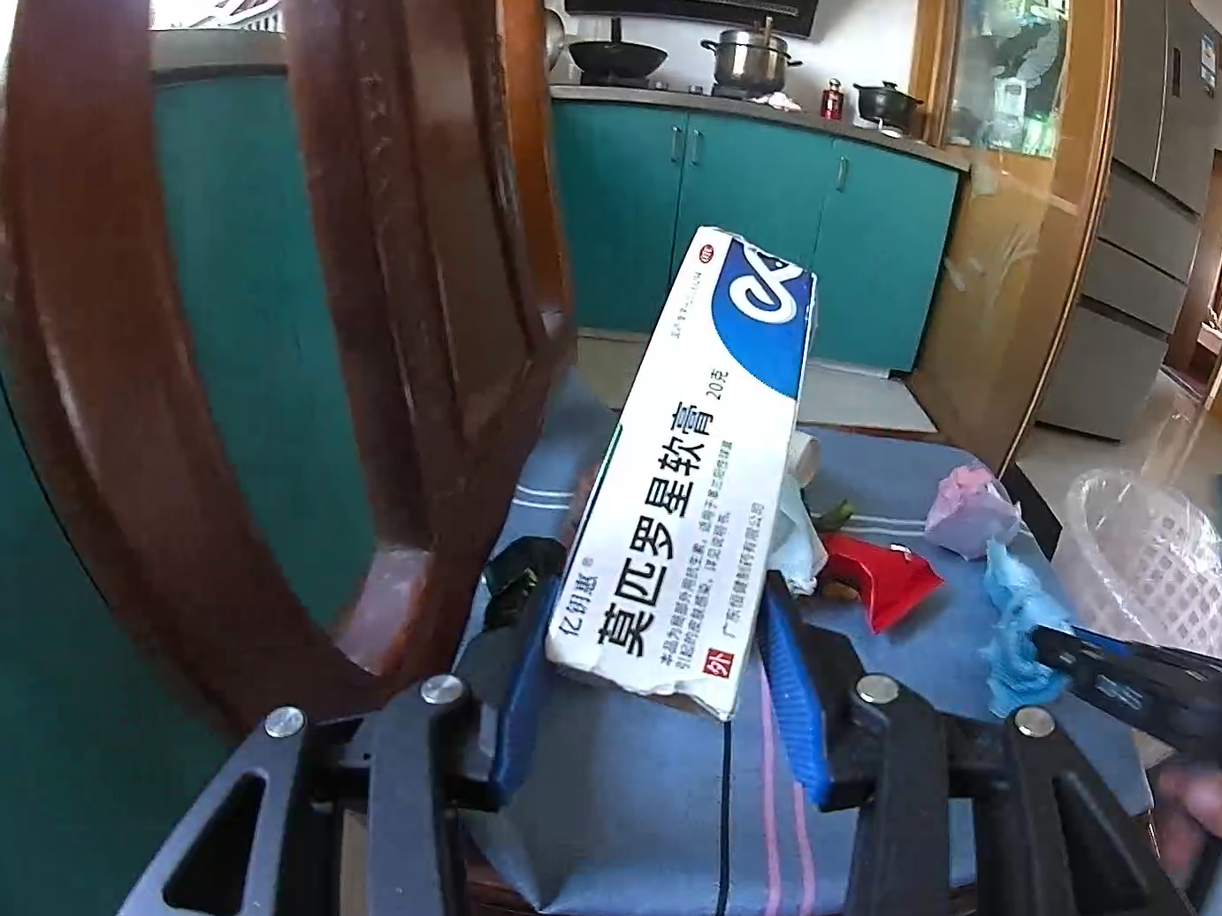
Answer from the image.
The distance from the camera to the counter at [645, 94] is 50 in.
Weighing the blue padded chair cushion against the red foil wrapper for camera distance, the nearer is the blue padded chair cushion.
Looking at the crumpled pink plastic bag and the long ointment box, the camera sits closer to the long ointment box.
